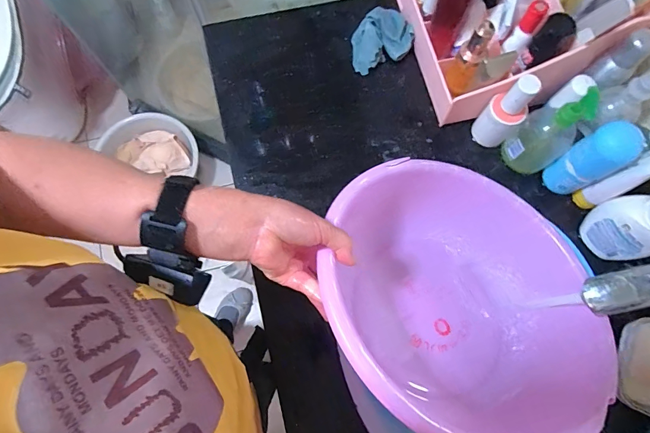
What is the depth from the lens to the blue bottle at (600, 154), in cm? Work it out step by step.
Edges: (546, 188), (641, 129)
Real size across the line of sight ~ 14.7 cm
Size in pixels = sqrt((641 - 546)**2 + (188 - 129)**2) = 112 px
Focal length ~ 370 px
Depth = focal length * real size / size in pixels = 370 * 14.7 / 112 = 48.6 cm
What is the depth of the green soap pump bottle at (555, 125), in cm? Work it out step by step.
Edges: (506, 166), (597, 87)
Real size across the line of sight ~ 16.2 cm
Size in pixels = sqrt((597 - 506)**2 + (166 - 87)**2) = 121 px
Depth = focal length * real size / size in pixels = 370 * 16.2 / 121 = 49.5 cm
